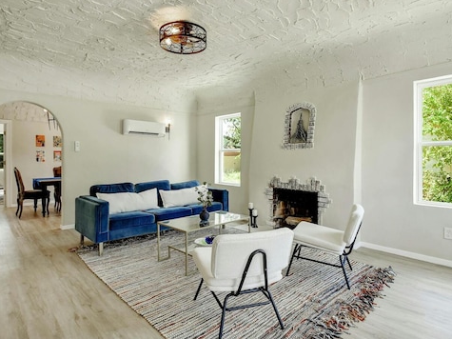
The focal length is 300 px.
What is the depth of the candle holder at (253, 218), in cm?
466.0
